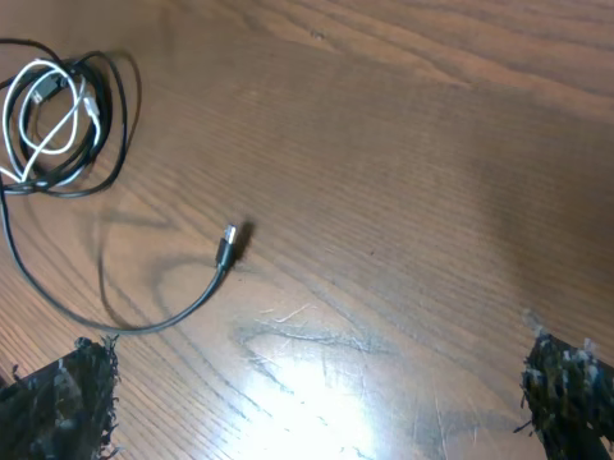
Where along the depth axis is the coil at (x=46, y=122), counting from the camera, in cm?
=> ~43.4 centimetres
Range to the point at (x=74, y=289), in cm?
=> ~37.1 centimetres
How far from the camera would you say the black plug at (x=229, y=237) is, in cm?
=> ~31.9 centimetres
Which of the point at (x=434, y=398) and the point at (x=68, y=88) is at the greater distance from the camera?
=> The point at (x=68, y=88)
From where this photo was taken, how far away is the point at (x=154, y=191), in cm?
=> ~36.0 centimetres
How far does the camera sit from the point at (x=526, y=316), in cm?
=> ~23.8 centimetres
